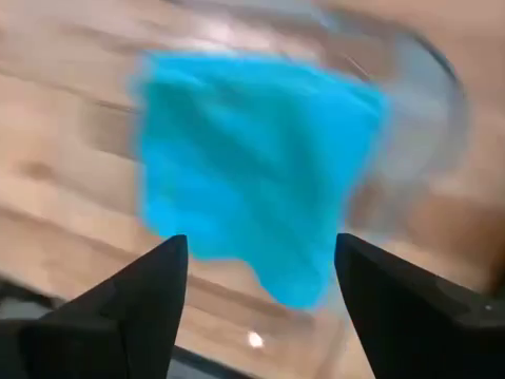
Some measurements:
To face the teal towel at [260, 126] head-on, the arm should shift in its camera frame up.
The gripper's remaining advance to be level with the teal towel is nine centimetres.
